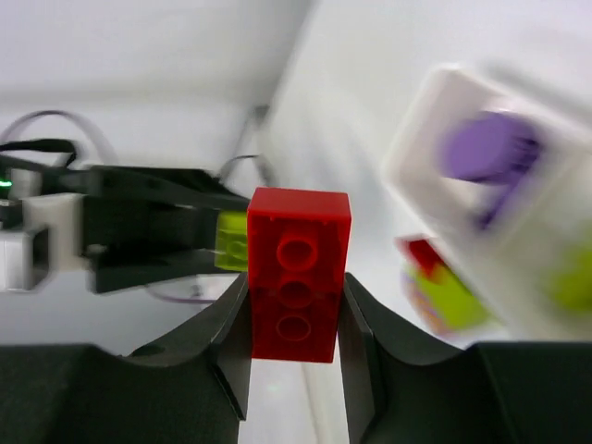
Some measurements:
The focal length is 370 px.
So how far away from us is the spot at [276, 228] in this picture, in meters? Answer in JSON.

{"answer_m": 0.112}

Tell me the distance between the camera and the spot at [525, 220]. In meters, please. Answer in JSON.

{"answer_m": 0.233}

how far away is the spot at [93, 242] from the camera in this shot
In meters, please. Answer in JSON.

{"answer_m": 0.277}

What distance separates the spot at [292, 161] from the camera, in meters? Answer in JSON.

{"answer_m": 0.614}

Tell me the distance from the viewpoint to the spot at [412, 92]. In meters, please. Answer in JSON.

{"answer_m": 0.359}

Guess how far the spot at [437, 303] is from the lens. In meters, please. Answer in JSON.

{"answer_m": 0.262}

Estimate the distance between the camera and the spot at [503, 243]. In meters, please. Answer in JSON.

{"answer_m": 0.240}

